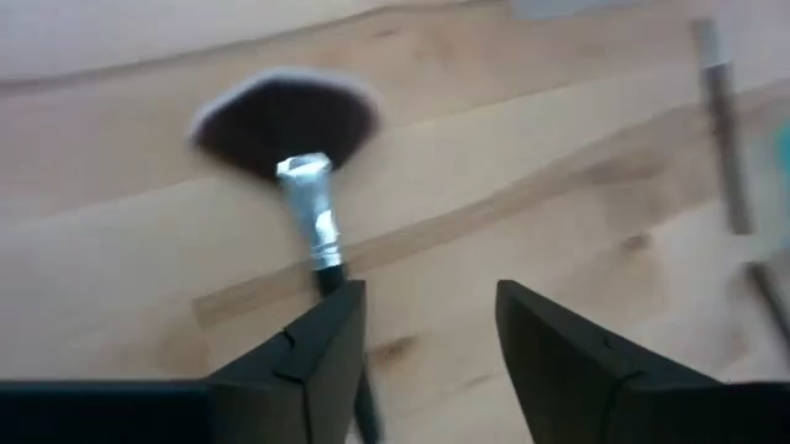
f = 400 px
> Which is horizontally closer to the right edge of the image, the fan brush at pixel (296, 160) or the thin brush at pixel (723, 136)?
the thin brush
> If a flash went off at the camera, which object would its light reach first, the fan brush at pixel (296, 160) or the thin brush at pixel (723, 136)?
the fan brush
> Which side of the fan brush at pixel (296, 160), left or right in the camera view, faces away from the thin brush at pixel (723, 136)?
left
